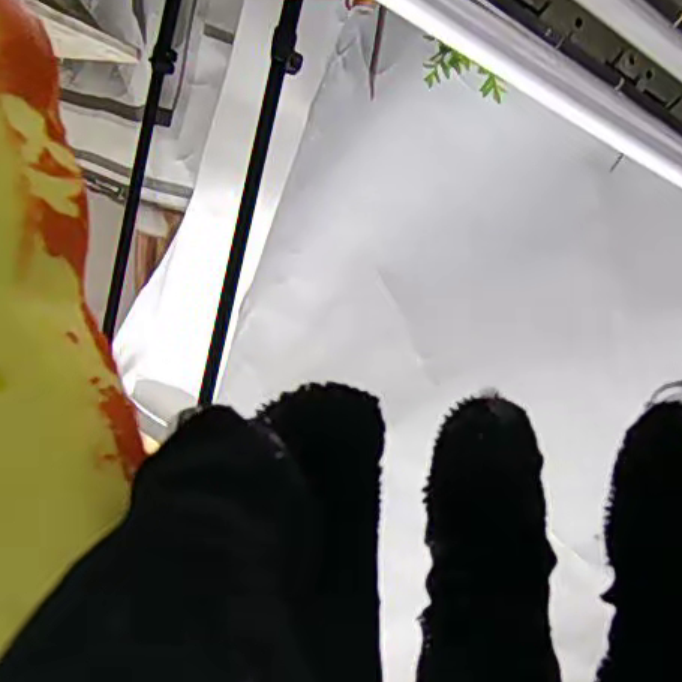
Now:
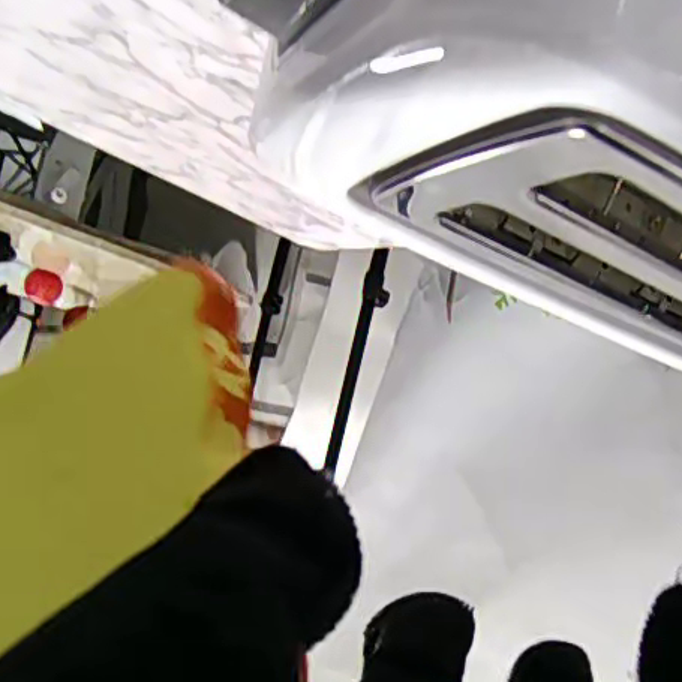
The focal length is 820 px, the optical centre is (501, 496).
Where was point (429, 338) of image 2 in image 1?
[348, 114]
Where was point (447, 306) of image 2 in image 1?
[369, 78]
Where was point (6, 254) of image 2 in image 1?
out of view
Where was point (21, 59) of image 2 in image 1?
out of view
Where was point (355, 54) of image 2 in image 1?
out of view
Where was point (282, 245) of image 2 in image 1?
out of view
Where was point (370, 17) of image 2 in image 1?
out of view
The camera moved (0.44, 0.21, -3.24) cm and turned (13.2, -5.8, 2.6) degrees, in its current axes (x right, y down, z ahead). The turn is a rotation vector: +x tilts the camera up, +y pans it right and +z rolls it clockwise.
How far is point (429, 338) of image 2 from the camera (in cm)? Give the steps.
Match in image 1: (348, 114)
Lens distortion: small
Corrected for the turn = (348, 114) rotated by (-13.2, 5.8, -2.6) degrees = (429, 333)
Parallax in y = 333 - 338 = -5 px, too small to triangulate
Depth ≈ 105.6 cm
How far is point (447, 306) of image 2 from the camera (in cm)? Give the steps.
Match in image 1: (369, 78)
Lens distortion: small
Corrected for the turn = (369, 78) rotated by (-13.2, 5.8, -2.6) degrees = (448, 302)
Parallax in y = 302 - 306 = -4 px, too small to triangulate
Depth ≈ 104.9 cm
